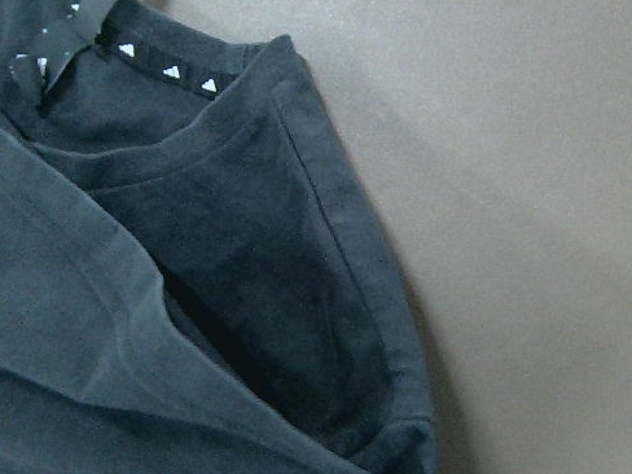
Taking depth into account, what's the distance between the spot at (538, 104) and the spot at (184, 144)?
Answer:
13.8 cm
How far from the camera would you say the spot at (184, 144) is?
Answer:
24.8 cm
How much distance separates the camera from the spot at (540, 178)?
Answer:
20.4 cm
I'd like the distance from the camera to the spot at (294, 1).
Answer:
23.8 cm
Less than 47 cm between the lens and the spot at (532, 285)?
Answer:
Yes
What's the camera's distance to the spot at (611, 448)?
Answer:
19.0 cm
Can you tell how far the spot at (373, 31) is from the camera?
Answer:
22.7 cm
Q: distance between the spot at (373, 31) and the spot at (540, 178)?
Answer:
8.4 cm
